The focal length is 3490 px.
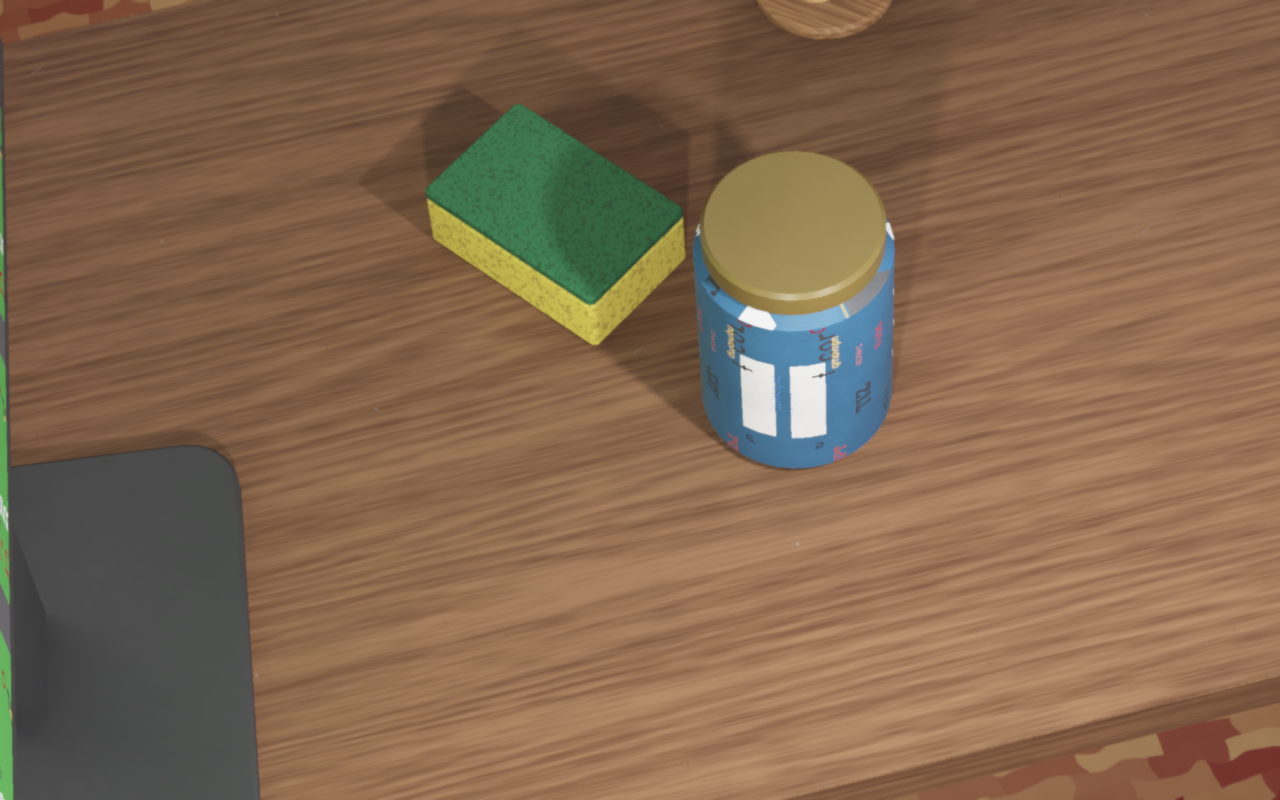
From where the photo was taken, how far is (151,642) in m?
1.562

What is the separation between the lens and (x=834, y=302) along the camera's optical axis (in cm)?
150.5

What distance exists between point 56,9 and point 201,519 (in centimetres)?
144.6

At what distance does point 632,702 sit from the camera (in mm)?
1544

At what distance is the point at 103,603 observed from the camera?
5.165 feet

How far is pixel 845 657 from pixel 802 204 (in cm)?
20.3

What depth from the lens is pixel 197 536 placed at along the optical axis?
1592 mm

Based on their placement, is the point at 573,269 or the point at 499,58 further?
the point at 499,58

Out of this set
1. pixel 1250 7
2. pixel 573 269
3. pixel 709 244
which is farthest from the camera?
pixel 1250 7

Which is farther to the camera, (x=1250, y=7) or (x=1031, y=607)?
(x=1250, y=7)

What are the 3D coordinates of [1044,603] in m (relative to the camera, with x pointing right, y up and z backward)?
(0.181, -0.091, -1.561)

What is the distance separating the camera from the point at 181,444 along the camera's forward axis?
1633 millimetres

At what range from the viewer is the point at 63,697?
5.080 feet

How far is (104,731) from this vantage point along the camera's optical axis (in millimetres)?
1538

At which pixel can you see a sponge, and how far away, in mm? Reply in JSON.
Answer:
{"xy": [556, 223], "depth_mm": 1644}

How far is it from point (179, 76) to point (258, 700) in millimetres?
365

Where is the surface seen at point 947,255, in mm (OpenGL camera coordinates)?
(147, 69, -1671)

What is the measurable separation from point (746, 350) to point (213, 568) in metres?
0.264
